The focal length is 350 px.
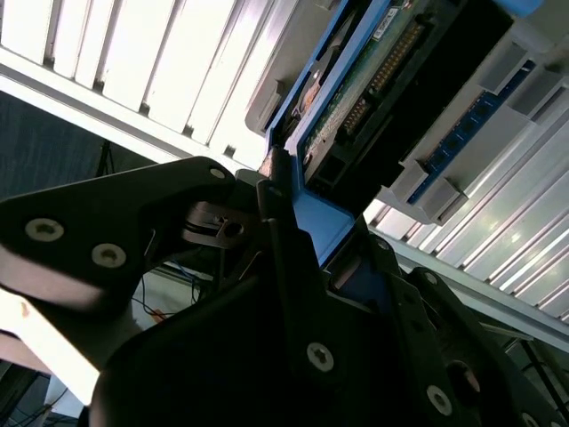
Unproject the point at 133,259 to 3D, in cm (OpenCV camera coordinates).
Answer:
(-3.0, 1.0, 7.0)

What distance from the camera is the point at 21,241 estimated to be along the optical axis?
6.3 centimetres

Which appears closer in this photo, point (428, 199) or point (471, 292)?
point (428, 199)

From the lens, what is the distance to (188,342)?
63 millimetres

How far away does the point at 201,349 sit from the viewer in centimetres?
6.3

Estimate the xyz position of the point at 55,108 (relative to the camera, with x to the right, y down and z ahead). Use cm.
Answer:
(-19.5, -8.8, 29.8)

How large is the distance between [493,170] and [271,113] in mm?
210

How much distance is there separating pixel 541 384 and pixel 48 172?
2.13 meters

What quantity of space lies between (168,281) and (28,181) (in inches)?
24.89

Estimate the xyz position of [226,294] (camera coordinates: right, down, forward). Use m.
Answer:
(-0.012, 0.018, 0.077)

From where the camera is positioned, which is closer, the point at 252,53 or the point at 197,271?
the point at 252,53

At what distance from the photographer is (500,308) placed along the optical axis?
0.41 metres

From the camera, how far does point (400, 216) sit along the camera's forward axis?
349 mm

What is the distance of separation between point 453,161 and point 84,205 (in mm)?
306

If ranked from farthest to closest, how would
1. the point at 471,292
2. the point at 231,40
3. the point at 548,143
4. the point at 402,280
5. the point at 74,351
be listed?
the point at 471,292
the point at 548,143
the point at 231,40
the point at 402,280
the point at 74,351

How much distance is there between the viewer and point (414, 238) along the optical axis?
362mm

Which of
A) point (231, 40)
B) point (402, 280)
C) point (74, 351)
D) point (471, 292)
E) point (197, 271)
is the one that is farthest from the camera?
point (197, 271)

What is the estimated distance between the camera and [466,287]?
1.315 ft

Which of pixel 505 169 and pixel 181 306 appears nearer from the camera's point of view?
pixel 505 169

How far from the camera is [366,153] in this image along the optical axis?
0.12m

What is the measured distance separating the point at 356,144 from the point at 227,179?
4.6 centimetres

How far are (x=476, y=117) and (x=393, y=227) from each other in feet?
0.42

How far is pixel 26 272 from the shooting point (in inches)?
2.45
